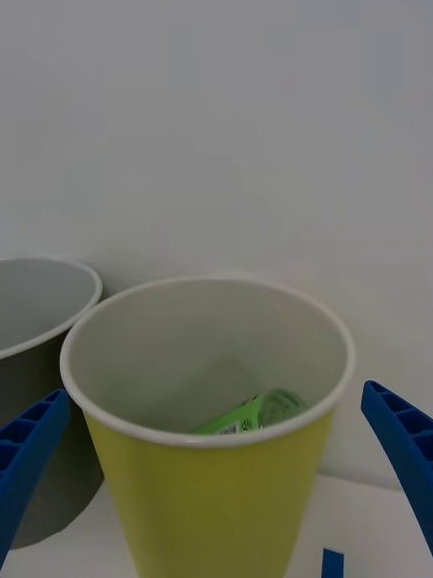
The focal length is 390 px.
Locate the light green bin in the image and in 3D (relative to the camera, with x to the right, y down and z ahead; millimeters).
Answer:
[208, 502], at (-5, 127, 233)

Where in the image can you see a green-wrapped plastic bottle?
(256, 411)

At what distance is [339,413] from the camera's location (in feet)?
1.341

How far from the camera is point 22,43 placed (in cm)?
34.9

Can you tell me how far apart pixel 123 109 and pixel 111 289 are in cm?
18.4

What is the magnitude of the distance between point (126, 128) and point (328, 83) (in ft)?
0.589

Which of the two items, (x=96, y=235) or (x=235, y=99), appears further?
(x=96, y=235)

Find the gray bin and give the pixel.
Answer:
[23,332]

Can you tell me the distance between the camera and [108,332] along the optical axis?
325 mm

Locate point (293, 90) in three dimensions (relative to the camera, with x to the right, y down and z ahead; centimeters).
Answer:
(6.1, -15.8, 30.6)

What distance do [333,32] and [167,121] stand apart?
0.489ft

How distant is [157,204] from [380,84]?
0.213m

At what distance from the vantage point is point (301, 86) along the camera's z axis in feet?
0.996

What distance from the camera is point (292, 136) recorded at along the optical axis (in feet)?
1.049

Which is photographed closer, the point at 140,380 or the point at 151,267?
the point at 140,380

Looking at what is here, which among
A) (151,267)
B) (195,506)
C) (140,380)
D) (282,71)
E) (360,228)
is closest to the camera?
(195,506)

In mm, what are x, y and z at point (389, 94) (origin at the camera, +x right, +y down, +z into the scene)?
(130, -146, 289)

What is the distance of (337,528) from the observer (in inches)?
15.33

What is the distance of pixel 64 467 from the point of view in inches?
13.98

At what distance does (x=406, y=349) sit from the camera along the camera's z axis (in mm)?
359
